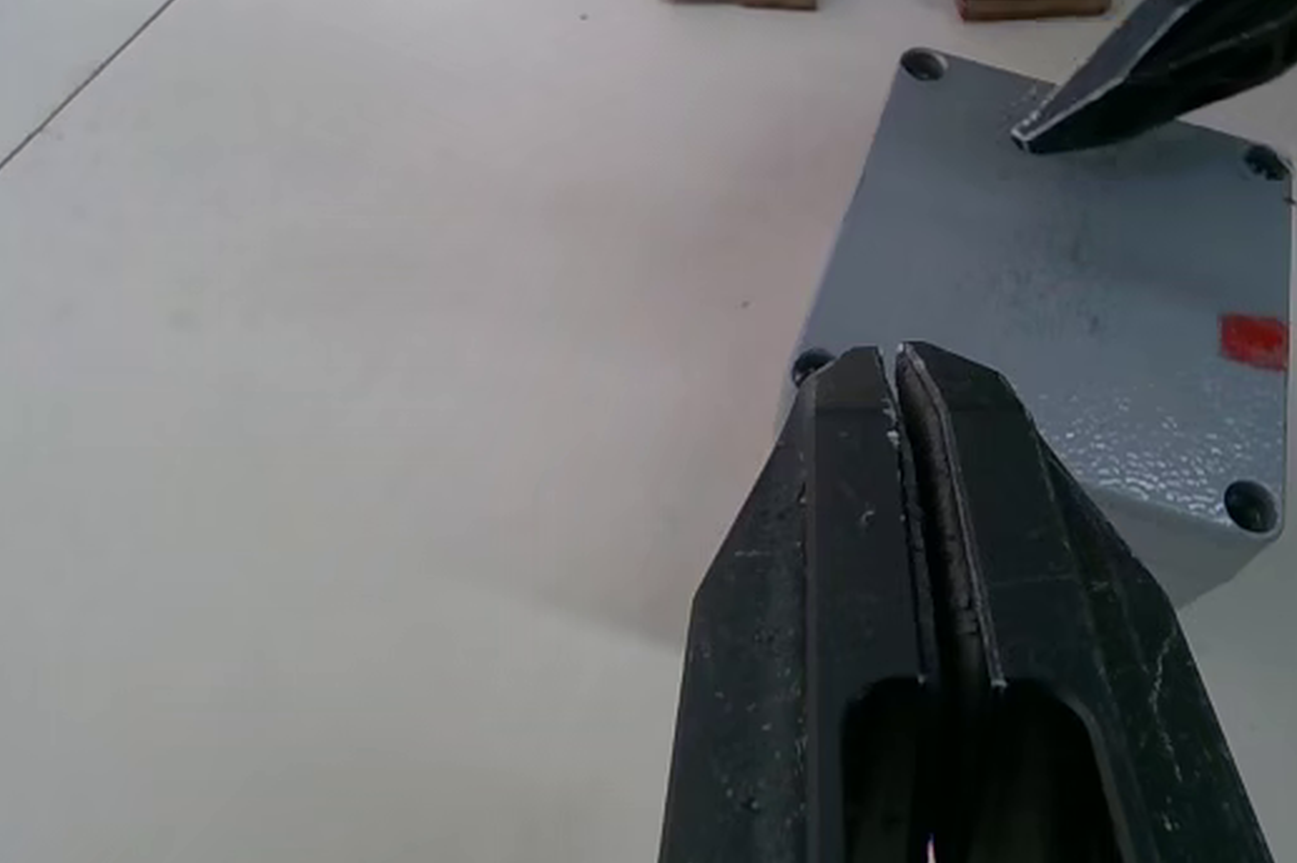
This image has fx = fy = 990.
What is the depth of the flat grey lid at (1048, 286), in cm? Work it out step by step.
Actual span ≈ 6.8 cm
Endpoints: (842, 227), (1286, 355)
Apparent span = √((1286 − 842)² + (355 − 227)²) = 462 px
Distance from the camera = focal length × actual span / apparent span = 990 × 6.8 / 462 = 14.6 cm
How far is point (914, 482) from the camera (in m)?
0.072
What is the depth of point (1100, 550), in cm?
6.7
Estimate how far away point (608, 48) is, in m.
0.247
